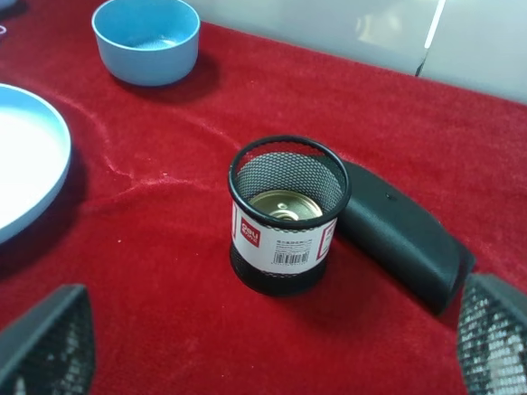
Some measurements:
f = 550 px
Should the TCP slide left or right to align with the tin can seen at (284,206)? right
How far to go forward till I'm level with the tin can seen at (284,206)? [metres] approx. 0.300 metres
